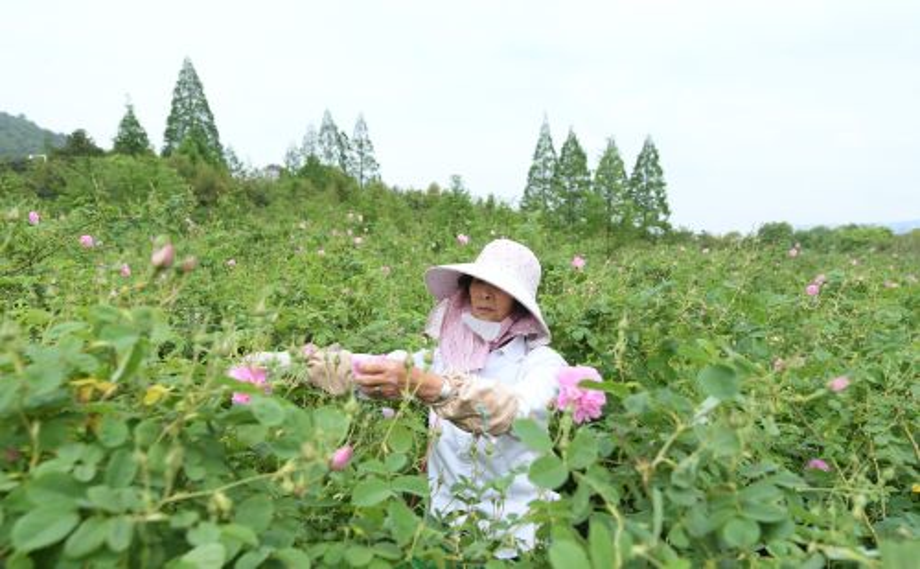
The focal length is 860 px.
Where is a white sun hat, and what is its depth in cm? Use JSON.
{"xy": [495, 273], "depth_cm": 241.6}
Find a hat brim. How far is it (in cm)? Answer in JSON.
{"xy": [451, 284], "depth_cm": 260.6}
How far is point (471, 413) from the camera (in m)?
1.998
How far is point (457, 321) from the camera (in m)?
2.559
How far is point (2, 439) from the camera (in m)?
1.322
